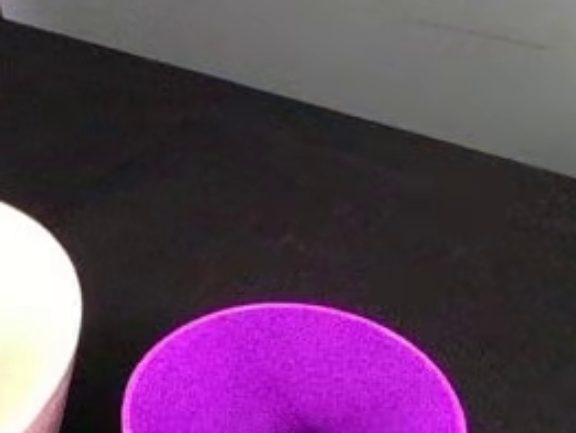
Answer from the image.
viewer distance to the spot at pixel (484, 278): 345 millimetres.
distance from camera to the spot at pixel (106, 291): 328 millimetres.
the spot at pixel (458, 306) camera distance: 329 millimetres.
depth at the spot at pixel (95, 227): 363 millimetres.
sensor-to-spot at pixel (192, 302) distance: 325 millimetres.
